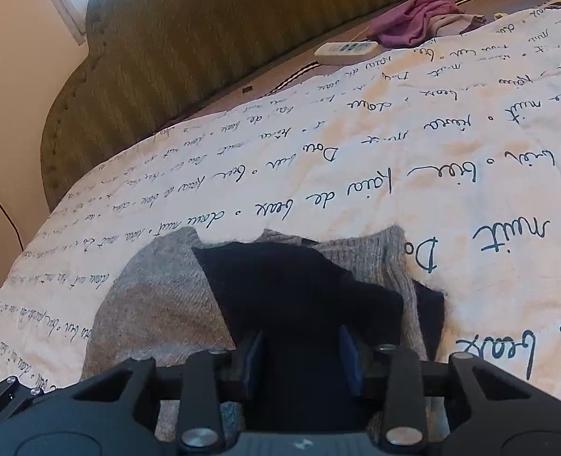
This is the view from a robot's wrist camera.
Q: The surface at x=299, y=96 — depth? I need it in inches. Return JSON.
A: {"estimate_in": 18.2}
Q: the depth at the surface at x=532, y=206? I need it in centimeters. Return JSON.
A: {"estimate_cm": 15.4}
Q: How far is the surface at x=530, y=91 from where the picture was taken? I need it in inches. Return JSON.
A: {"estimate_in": 9.0}
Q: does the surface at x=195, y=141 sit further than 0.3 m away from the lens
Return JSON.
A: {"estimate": true}
